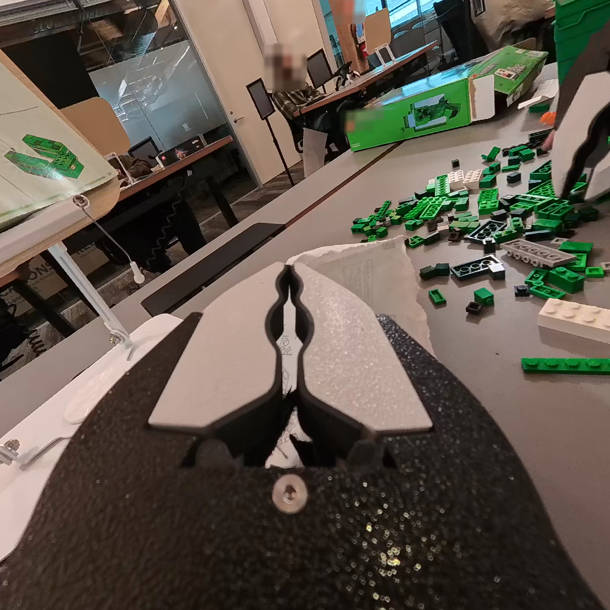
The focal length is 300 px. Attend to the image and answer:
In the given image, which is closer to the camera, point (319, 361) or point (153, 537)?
point (153, 537)

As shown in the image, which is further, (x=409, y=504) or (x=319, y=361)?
(x=319, y=361)

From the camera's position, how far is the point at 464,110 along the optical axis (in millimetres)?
521

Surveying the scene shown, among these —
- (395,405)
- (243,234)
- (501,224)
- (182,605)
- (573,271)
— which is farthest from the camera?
(243,234)

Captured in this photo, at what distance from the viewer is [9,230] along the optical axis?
0.676 ft

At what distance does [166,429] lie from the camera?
0.207 ft

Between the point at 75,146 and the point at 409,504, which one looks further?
the point at 75,146

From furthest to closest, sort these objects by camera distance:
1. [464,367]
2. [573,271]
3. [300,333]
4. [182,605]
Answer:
[573,271]
[464,367]
[300,333]
[182,605]

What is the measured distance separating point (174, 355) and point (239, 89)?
4.721 meters

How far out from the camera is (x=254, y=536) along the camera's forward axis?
46mm

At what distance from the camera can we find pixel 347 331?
0.091m

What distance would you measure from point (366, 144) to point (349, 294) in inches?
27.25

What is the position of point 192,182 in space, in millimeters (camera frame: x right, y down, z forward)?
(-628, -683, 1564)

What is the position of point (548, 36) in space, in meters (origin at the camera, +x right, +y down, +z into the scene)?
(1.231, -1.373, 1.512)

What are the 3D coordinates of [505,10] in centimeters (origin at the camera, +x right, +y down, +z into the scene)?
(101.5, -150.7, 148.8)

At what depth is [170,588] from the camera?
41 millimetres

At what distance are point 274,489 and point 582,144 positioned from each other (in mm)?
323

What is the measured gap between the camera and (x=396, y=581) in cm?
4.4

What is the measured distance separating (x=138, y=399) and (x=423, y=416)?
6.5cm

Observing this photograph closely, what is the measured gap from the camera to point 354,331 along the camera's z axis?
0.299 ft

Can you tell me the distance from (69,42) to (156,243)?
2.755 ft

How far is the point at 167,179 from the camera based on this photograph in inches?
57.90

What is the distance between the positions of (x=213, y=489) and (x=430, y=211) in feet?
1.166
